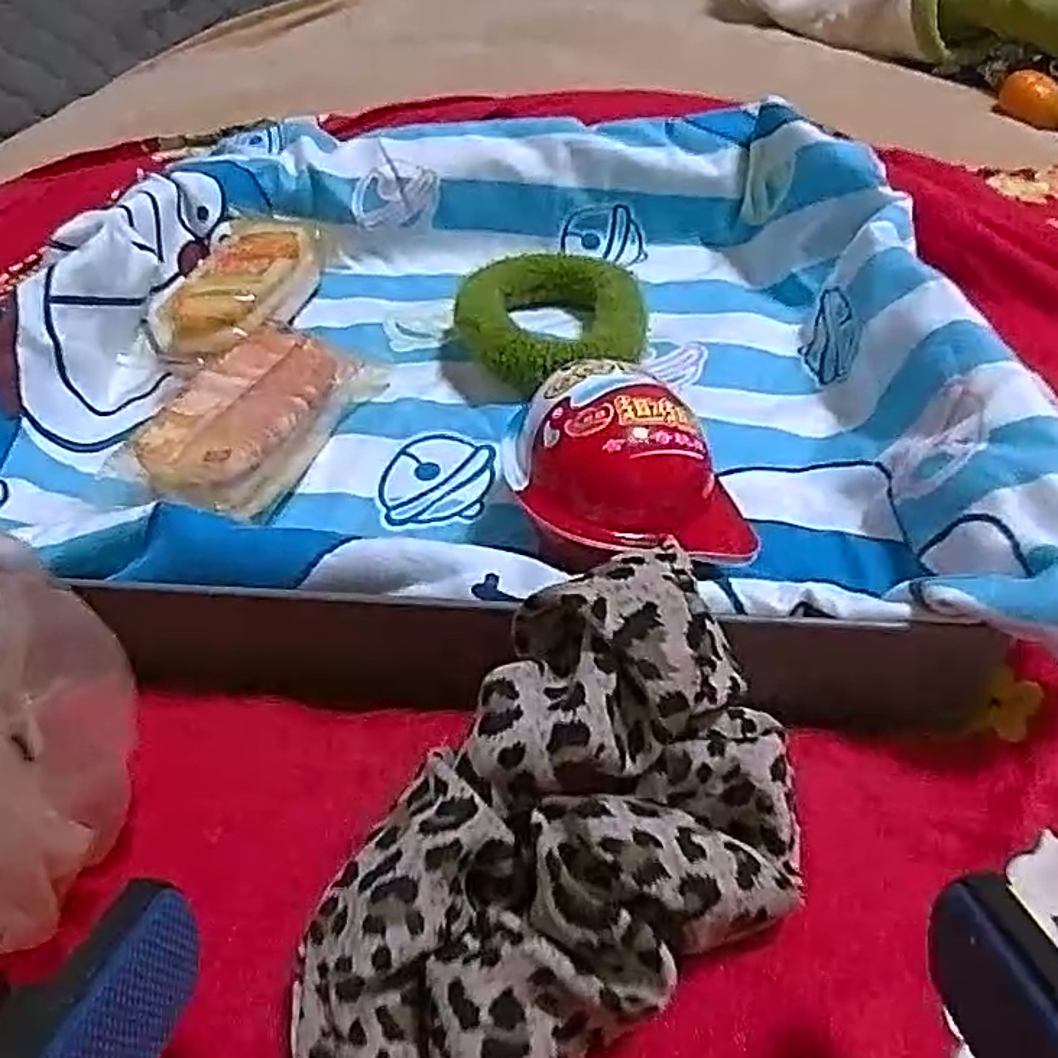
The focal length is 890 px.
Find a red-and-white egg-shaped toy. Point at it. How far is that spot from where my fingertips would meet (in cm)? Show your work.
Where the fingertips would meet: pixel (577, 872), depth ≈ 12.9 cm
Red-and-white egg-shaped toy: pixel (630, 471), depth ≈ 19.2 cm
Forward = object depth - fingertip depth = 19.2 - 12.9 = 6.3 cm
Right of the fingertips ≈ 1.2 cm
Down from the fingertips ≈ -7.1 cm
Distance = sqrt(forward^2 + right^2 + down^2) = sqrt(6.3^2 + 1.2^2 + (-7.1)^2) = 9.6 cm
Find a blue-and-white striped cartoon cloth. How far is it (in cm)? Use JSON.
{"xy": [869, 312], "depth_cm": 25.2}
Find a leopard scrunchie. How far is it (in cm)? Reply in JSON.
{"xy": [565, 862], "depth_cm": 13.5}
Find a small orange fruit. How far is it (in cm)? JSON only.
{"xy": [1031, 96], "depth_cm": 60.5}
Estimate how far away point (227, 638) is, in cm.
18.9
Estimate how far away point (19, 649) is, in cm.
14.7
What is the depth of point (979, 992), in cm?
9.6
